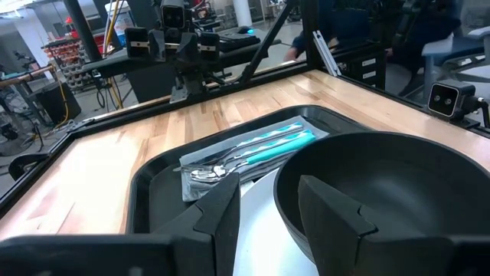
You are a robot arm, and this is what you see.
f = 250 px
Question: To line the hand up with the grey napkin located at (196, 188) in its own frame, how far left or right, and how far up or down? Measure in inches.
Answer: left 3.3 / down 5.1

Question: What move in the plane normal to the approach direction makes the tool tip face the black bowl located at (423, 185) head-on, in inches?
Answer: right 5.8 / down 2.3

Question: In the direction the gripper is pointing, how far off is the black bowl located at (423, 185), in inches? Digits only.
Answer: 3.8

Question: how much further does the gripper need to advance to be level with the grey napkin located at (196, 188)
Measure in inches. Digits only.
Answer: 8.2

